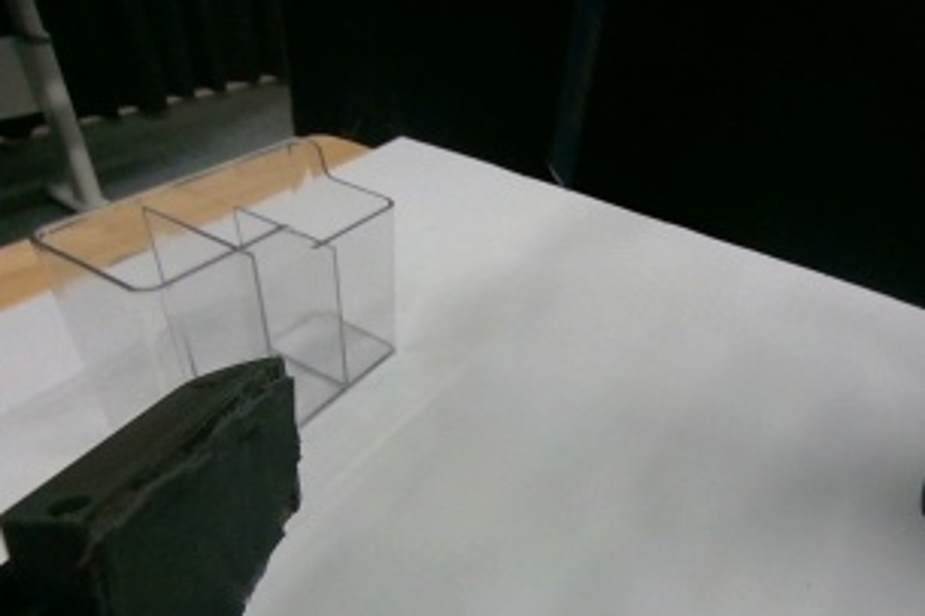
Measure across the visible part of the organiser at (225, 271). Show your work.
Physical span ≈ 13.3 cm
Edges: (82, 358), (393, 247)
Span in the image = √((393 − 82)² + (358 − 247)²) = 330 px
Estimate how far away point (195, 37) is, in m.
2.166
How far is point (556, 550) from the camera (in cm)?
27.1
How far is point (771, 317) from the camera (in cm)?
43.0
